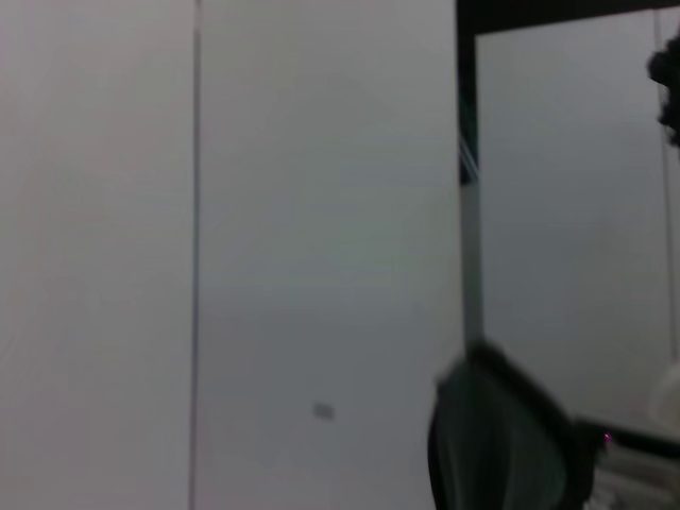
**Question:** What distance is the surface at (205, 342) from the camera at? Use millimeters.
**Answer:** approximately 936 mm

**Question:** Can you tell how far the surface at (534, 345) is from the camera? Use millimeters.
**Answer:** approximately 1375 mm

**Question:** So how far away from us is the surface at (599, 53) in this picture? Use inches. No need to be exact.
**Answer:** approximately 56 in

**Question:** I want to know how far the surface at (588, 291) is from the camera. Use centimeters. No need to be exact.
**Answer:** approximately 137 cm

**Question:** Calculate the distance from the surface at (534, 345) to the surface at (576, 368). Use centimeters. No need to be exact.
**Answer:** approximately 9 cm

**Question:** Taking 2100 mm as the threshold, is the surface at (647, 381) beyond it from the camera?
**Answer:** no

